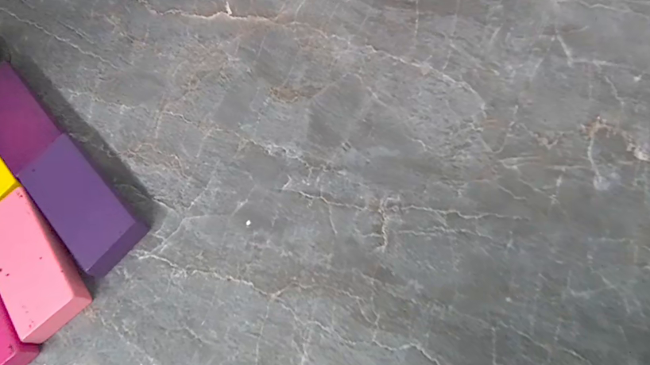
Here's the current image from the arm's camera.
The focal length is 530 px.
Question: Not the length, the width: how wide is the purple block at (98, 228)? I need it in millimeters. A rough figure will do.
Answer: 30

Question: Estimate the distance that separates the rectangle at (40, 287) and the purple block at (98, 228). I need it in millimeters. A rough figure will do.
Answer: 34

